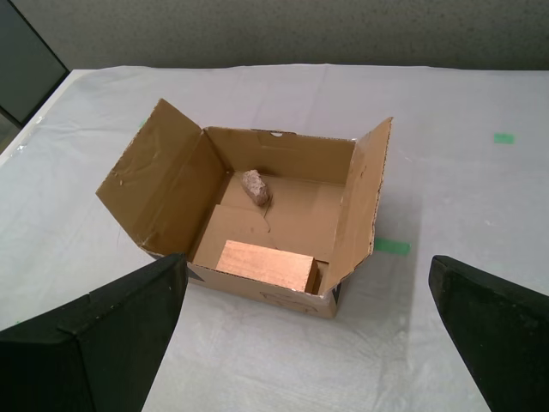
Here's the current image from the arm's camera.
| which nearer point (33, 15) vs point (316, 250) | Point (316, 250) |
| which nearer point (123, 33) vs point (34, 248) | Point (34, 248) |
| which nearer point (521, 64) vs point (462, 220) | Point (462, 220) |
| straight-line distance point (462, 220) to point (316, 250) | 196 millimetres |
